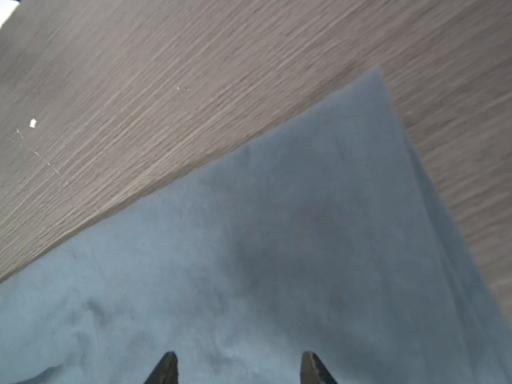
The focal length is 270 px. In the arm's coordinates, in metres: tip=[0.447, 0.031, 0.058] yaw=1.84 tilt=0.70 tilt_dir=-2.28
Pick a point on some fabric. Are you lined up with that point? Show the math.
Fabric: pixel (298, 249)
Going straight down, the gripper lands at: (272, 331)
Error right in the picture ≈ 0.014 m
Error up in the picture ≈ 0.038 m
Picture right, in the arm's axes = (cos(yaw), sin(yaw)) = (cos(1.84), sin(1.84)) = (-0.266, 0.964)
Picture up, in the arm's axes = (-sin(yaw), cos(yaw)) = (-0.964, -0.266)
Move = error right × picture right + error up × picture up = 0.014 × (-0.266, 0.964) + 0.038 × (-0.964, -0.266) = (-0.040, 0.003) m
Goal = tip + move = (0.447, 0.031) + (-0.040, 0.003) = (0.407, 0.034) m
Distance to move = √((-0.040)² + 0.003²) = 0.040 m
Lined up (within 0.02 m)? 0.040 ≥ 0.02, so no
